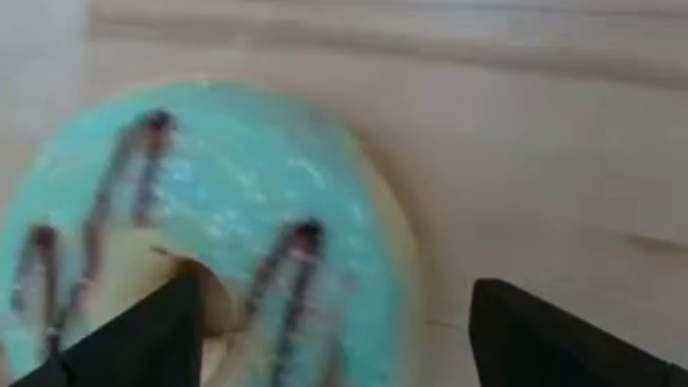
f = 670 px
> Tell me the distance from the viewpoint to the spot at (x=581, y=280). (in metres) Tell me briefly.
In camera coordinates, the spot at (x=581, y=280) has a depth of 0.122 metres.
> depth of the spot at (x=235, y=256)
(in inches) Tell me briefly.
In camera coordinates, the spot at (x=235, y=256) has a depth of 4.2 inches.
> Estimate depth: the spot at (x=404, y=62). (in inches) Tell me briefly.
The distance from the camera to the spot at (x=404, y=62) is 5.0 inches.
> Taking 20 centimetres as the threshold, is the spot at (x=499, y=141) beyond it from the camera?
no
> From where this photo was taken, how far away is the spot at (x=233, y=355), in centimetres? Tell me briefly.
The camera sees the spot at (x=233, y=355) at a depth of 10.9 centimetres.
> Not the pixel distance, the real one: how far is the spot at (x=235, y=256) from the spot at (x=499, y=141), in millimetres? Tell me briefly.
The Euclidean distance from the spot at (x=235, y=256) to the spot at (x=499, y=141) measures 52 millimetres.
